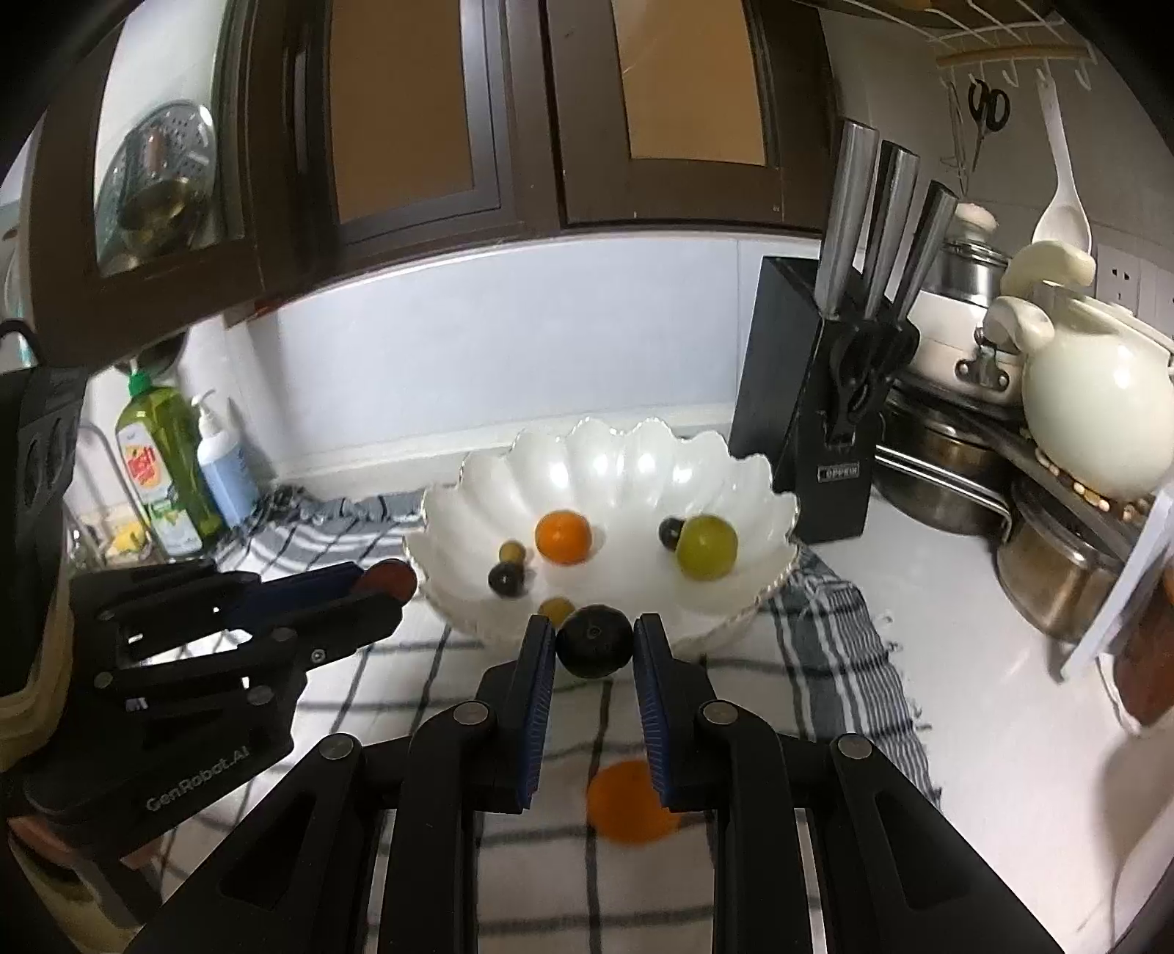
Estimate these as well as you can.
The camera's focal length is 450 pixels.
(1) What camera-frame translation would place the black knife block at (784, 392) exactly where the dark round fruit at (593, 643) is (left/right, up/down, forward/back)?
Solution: 14.8 centimeters left, then 12.4 centimeters down, then 20.5 centimeters back
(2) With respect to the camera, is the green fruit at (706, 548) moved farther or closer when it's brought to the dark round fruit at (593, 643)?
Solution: closer
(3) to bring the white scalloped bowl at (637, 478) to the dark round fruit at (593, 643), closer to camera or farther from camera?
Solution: closer
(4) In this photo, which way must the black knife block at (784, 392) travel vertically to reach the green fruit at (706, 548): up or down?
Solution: down
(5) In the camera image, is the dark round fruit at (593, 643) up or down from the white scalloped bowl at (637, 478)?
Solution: down
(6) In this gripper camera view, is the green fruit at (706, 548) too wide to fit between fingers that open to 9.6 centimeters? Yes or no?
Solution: no
